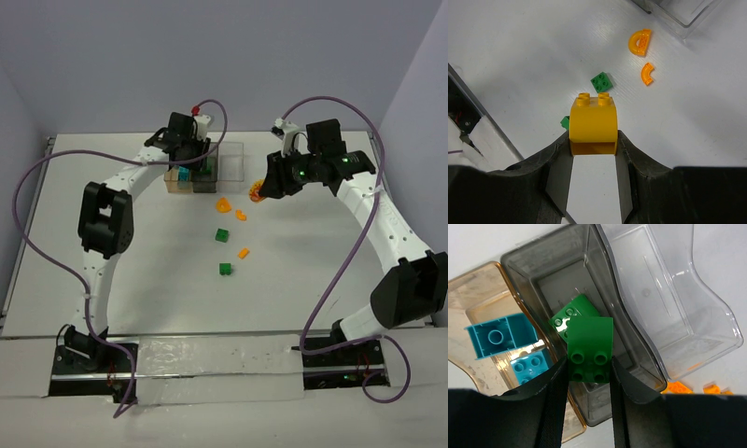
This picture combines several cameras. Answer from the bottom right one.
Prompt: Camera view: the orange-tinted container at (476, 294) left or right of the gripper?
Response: Left.

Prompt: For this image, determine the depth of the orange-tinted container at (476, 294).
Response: 17 cm.

